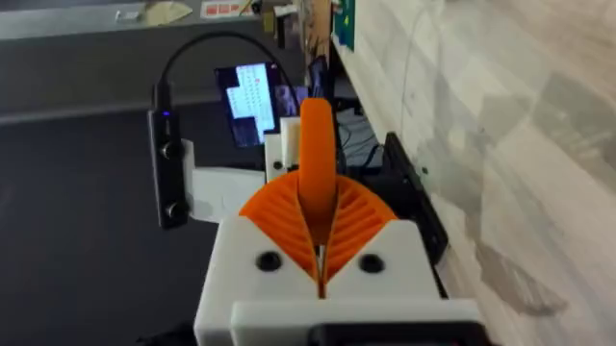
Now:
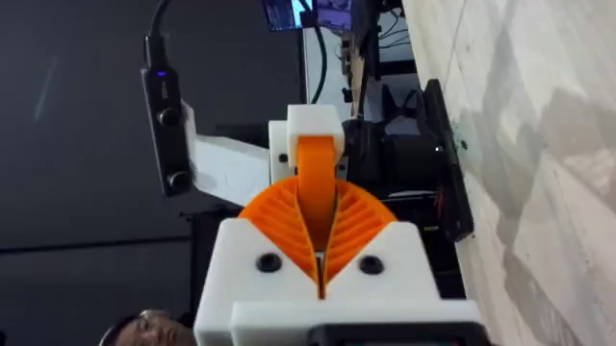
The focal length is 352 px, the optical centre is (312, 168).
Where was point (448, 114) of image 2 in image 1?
[407, 154]
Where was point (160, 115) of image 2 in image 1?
[163, 149]
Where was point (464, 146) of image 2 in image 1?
[425, 172]
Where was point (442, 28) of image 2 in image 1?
[391, 91]
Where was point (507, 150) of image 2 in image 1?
[460, 157]
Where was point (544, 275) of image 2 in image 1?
[511, 243]
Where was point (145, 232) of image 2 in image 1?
out of view
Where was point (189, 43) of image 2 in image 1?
hidden
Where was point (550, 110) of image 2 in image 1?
[482, 110]
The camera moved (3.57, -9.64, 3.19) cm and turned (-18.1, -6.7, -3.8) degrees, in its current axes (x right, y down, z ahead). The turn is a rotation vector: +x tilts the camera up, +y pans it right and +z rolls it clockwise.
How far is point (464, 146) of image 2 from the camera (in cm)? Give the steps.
Same point in image 1: (425, 172)
Lens distortion: small
With the camera's turn undone = (425, 172) rotated by (18.1, 6.7, 3.8) degrees = (482, 65)
Disparity in y = 65 - 146 = -81 px
Pixels from centre = 65 - 168 = -103 px
Depth = (focal length · move down - pixels from centre · move ahead) / disparity = (352 · (-9.64) - (-103) · 3.19) / (-81) = (-3393.28 - (-328.57)) / (-81) = -3064.71 / (-81) = 37.8 cm
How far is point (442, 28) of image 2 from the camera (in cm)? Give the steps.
Same point in image 1: (391, 91)
Lens distortion: small
With the camera's turn undone = (391, 91) rotated by (18.1, 6.7, 3.8) degrees = (460, -36)
Disparity in y = -36 - 28 = -64 px
Pixels from centre = -36 - 168 = -204 px
Depth = (focal length · move down - pixels from centre · move ahead) / disparity = (352 · (-9.64) - (-204) · 3.19) / (-64) = (-3393.28 - (-650.76)) / (-64) = -2742.52 / (-64) = 42.9 cm
